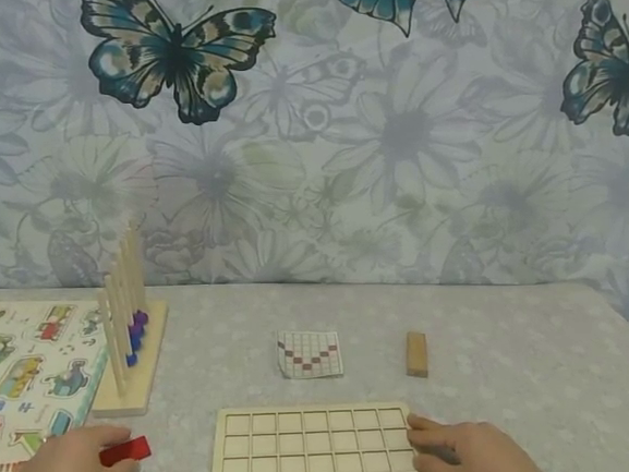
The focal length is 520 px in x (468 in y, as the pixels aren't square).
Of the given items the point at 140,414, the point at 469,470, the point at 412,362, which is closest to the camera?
the point at 469,470

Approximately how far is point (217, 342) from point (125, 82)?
39.2 cm

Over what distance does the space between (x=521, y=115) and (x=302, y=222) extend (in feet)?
1.115

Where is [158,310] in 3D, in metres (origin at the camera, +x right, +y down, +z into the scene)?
(-0.223, 0.116, 0.755)

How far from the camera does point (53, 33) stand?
58.4cm

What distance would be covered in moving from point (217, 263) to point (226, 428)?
296 millimetres

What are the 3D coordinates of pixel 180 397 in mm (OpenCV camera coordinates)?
(-157, 210, 628)

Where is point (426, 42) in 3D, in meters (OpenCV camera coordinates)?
(0.139, -0.268, 0.634)

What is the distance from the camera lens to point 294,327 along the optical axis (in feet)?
2.424

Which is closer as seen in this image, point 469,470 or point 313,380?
point 469,470

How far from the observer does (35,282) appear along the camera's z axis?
793mm

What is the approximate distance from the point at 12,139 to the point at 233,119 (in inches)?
10.96

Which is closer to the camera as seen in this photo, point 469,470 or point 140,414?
point 469,470

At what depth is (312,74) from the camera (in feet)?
2.093

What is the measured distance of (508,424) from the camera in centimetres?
62.3

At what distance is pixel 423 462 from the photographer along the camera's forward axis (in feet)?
1.777

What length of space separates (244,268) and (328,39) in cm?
39.9

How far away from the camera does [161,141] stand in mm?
688

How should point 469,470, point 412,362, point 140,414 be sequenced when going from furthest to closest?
1. point 412,362
2. point 140,414
3. point 469,470

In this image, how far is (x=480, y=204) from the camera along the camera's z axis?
769mm

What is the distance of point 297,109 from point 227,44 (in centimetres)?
12.3

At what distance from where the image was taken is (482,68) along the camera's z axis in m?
0.661

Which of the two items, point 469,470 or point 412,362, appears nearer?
point 469,470
